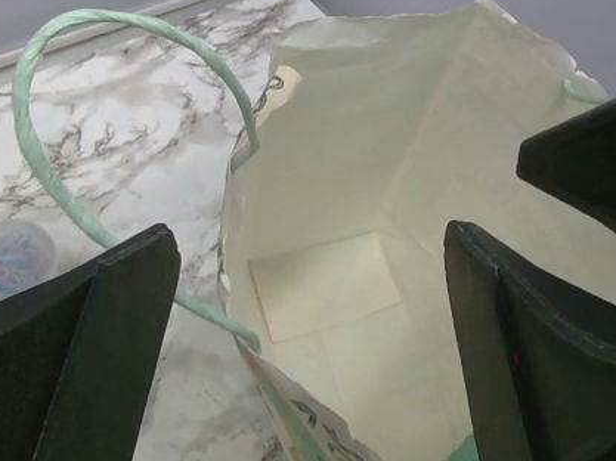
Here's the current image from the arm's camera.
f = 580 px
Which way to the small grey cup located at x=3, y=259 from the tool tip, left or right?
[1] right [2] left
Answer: [2] left
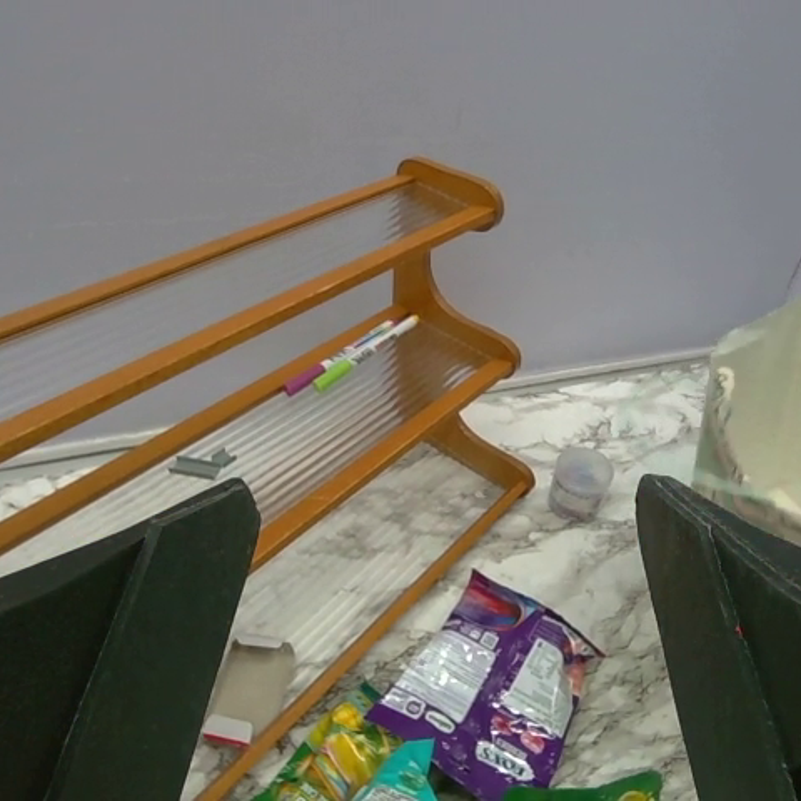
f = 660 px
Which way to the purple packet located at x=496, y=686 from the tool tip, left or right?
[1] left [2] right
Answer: [2] right
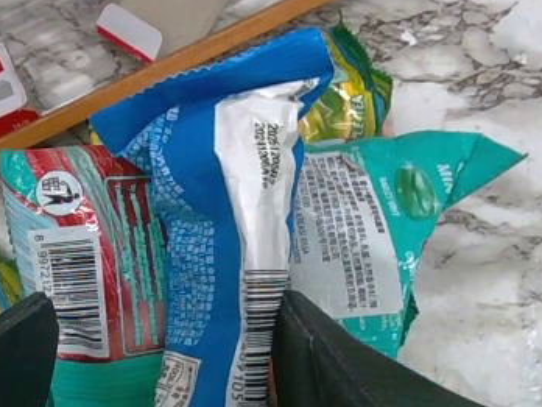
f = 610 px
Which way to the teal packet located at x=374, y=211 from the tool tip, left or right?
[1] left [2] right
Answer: [2] right
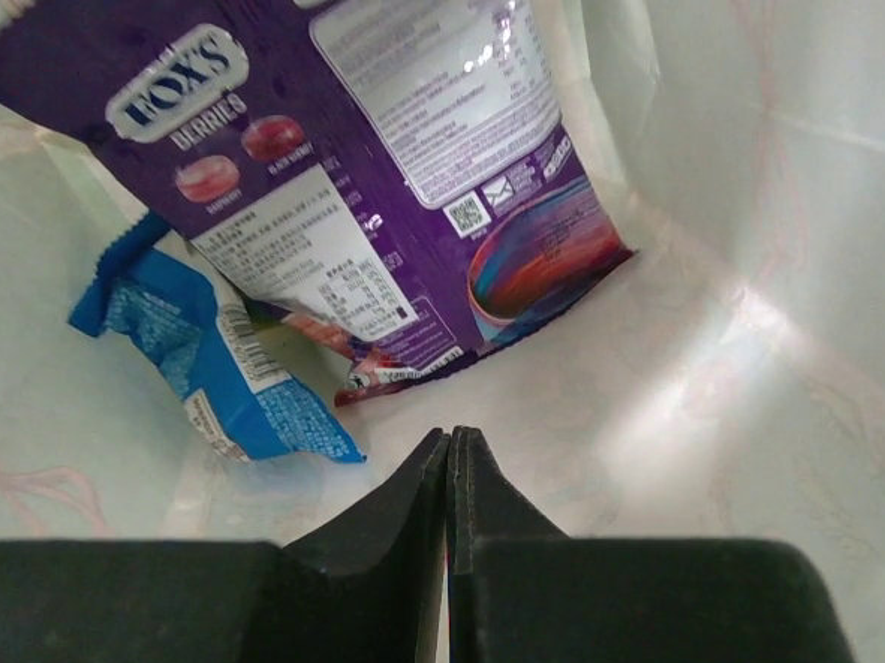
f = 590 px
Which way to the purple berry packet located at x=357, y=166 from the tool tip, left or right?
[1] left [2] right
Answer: [1] left
